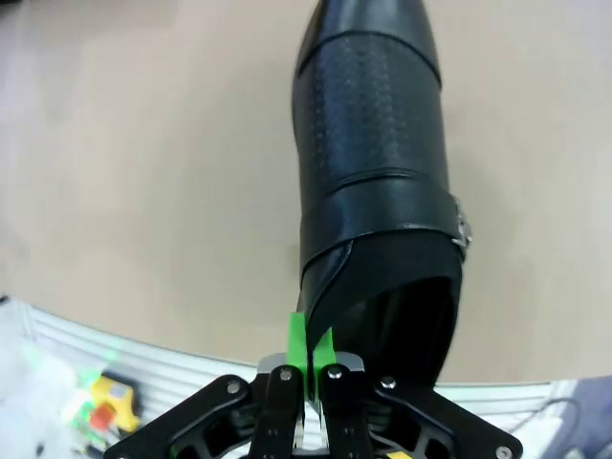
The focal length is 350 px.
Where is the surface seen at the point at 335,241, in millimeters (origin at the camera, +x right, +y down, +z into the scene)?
(10, 2, 114)

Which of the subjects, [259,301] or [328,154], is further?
[259,301]

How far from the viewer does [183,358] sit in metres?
0.488

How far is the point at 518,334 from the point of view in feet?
0.891

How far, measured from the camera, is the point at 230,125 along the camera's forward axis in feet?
0.834

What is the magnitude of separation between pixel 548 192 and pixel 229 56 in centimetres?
27.8

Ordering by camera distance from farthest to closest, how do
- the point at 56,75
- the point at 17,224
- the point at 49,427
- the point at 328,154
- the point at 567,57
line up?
the point at 49,427 → the point at 17,224 → the point at 56,75 → the point at 567,57 → the point at 328,154

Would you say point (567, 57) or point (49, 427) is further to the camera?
point (49, 427)

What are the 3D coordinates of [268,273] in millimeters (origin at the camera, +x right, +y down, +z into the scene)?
(-31, 30, 281)

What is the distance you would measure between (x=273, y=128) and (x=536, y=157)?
0.693 ft

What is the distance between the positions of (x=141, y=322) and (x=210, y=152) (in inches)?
7.20

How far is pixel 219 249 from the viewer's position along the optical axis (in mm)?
281

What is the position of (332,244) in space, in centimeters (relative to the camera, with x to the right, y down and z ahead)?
(0.9, 0.3, 11.4)

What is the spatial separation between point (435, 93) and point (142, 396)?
2.065ft

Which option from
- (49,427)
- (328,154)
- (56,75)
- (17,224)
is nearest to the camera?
(328,154)

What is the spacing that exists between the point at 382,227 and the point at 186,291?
9.21 inches

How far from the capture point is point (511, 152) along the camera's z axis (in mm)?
234

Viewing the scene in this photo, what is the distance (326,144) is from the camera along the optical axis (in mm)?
121

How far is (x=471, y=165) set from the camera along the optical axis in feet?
0.791

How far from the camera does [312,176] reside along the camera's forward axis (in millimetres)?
125

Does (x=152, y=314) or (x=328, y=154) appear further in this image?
(x=152, y=314)

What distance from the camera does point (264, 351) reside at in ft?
0.991

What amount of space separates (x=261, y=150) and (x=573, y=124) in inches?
10.32
